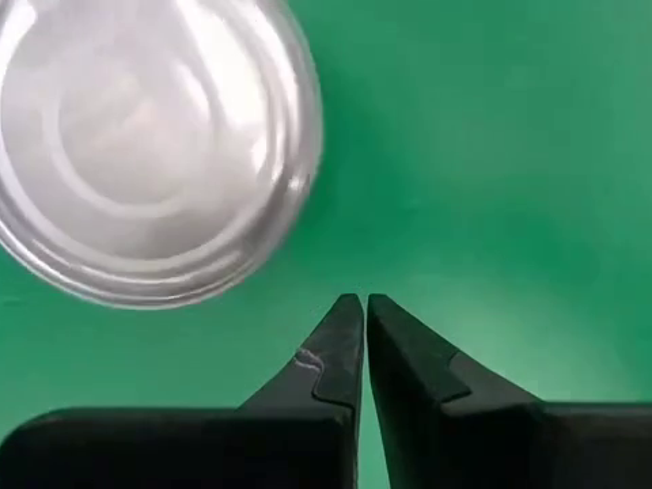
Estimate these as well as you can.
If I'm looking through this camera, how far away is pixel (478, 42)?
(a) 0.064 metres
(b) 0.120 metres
(b)
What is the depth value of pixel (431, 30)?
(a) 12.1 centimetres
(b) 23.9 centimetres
(a)
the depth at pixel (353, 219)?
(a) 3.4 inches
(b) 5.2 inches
(b)
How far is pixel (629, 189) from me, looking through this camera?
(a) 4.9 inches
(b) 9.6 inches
(a)
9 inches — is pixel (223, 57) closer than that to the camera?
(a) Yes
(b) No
(a)
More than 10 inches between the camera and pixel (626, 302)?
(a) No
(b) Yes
(a)
